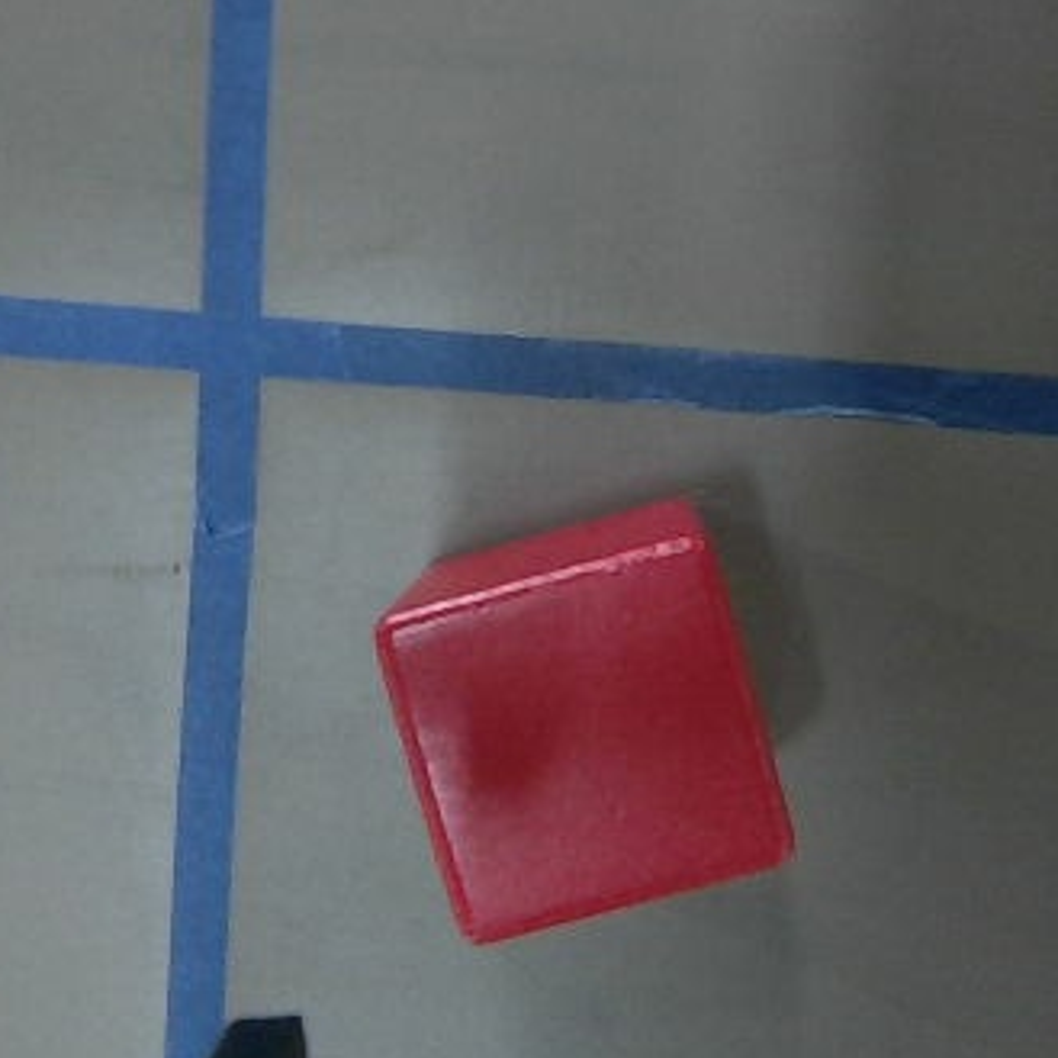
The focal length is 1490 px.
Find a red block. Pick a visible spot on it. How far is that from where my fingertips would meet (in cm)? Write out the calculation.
Where the fingertips would meet: pixel (751, 1042), depth ≈ 16.0 cm
Red block: pixel (567, 676), depth ≈ 20.5 cm
Ahead = object depth - fingertip depth = 20.5 - 16.0 = 4.5 cm
Right of the fingertips ≈ -2.2 cm
Down from the fingertips ≈ -3.4 cm
Distance = √(ahead² + right² + down²) = √(4.5² + (-2.2)² + (-3.4)²) = 6.1 cm
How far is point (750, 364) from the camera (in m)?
0.25
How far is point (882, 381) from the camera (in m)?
0.25
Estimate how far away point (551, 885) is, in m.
0.21
